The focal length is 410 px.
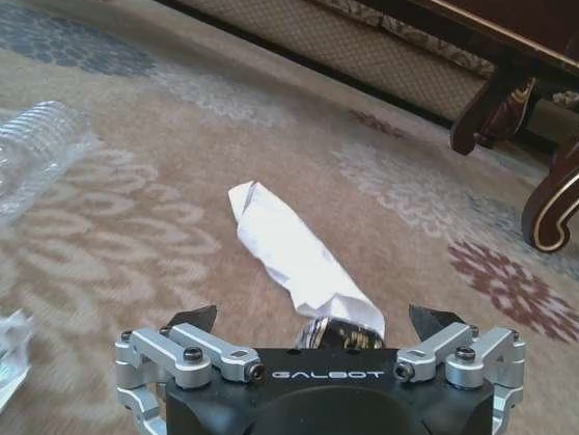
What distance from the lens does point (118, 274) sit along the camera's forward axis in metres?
0.324

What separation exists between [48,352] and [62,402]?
36mm

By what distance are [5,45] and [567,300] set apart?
3.243ft

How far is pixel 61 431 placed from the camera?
0.697ft

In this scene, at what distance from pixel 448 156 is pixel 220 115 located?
2.738 feet

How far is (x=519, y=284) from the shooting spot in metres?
0.611

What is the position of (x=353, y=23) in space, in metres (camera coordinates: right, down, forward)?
(0.267, -0.812, 1.695)

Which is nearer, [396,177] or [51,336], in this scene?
[51,336]

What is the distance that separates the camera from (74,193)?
1.288 ft

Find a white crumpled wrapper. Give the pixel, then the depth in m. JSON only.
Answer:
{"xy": [297, 259], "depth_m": 0.391}

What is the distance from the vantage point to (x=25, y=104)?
51.2 cm

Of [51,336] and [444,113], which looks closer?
[51,336]

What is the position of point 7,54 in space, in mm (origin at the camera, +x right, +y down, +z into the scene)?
(-436, -253, 630)

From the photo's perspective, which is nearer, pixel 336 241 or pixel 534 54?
pixel 336 241

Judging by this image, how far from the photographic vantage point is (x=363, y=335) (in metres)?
0.286

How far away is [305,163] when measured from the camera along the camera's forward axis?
0.712m

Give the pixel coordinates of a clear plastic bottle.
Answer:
(24, 168)

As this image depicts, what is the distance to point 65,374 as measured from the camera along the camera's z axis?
23.9cm

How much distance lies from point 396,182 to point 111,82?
563mm
